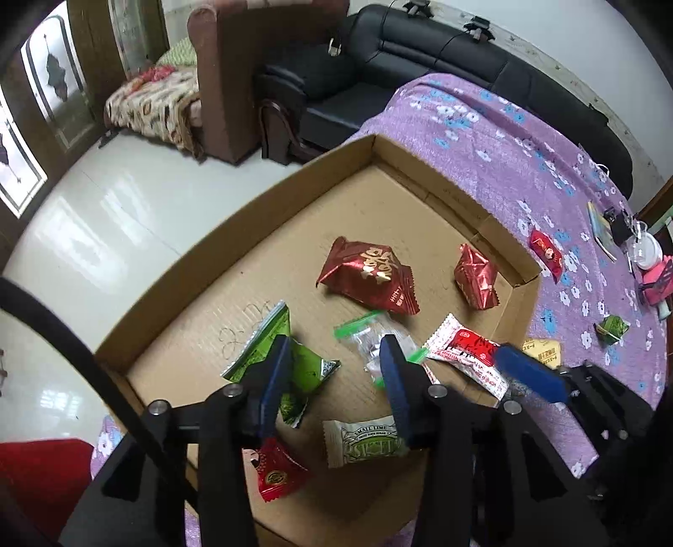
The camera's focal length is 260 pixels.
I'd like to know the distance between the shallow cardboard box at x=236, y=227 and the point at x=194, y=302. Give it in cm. Approx. 6.1 cm
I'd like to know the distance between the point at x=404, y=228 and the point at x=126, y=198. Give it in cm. Approx. 168.3 cm
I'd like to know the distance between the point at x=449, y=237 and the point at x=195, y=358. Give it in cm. Approx. 22.8 cm
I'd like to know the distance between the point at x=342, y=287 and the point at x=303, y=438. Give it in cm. Approx. 10.1 cm
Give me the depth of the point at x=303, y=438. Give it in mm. Approx. 138 mm
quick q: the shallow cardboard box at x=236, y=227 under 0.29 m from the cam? Yes
